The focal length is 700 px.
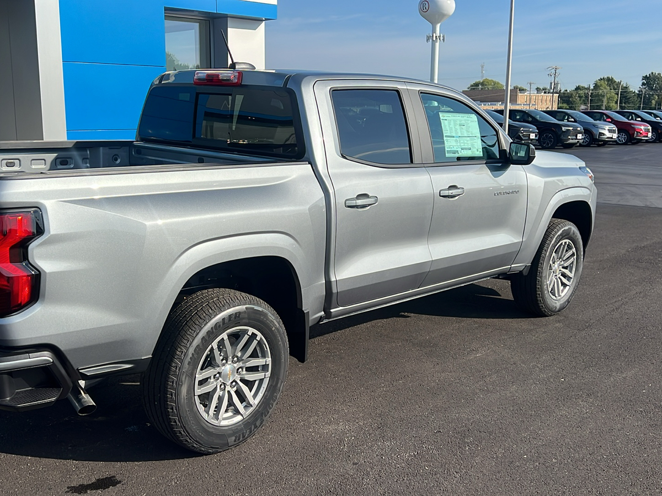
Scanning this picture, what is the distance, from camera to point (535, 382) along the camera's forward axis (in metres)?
4.52

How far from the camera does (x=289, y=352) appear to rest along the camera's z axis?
406cm

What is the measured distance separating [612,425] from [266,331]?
1994mm

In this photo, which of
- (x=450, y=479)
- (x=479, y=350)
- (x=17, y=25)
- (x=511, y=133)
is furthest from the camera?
(x=511, y=133)

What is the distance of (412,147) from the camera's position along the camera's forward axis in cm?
452

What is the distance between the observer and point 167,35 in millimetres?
13528

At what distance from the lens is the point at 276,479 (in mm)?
3258

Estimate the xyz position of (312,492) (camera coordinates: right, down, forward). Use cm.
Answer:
(-8, 111, 315)

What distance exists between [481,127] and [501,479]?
8.84ft

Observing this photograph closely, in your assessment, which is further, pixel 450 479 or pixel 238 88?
pixel 238 88

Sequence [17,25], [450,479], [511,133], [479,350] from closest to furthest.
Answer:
[450,479] → [479,350] → [17,25] → [511,133]

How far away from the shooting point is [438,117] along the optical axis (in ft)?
15.8

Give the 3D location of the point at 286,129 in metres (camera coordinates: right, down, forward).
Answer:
(-0.26, -0.68, 4.00)

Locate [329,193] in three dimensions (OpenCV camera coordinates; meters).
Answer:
(-0.01, -0.30, 3.85)

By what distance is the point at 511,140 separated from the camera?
5537 mm

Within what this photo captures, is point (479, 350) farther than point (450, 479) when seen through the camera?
Yes

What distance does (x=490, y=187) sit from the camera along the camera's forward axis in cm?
501

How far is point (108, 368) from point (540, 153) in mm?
4027

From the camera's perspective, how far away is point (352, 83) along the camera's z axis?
4.24 metres

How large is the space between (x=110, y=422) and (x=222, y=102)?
2062 mm

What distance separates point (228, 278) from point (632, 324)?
3604 millimetres

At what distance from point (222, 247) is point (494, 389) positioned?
206 centimetres

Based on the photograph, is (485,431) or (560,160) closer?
(485,431)
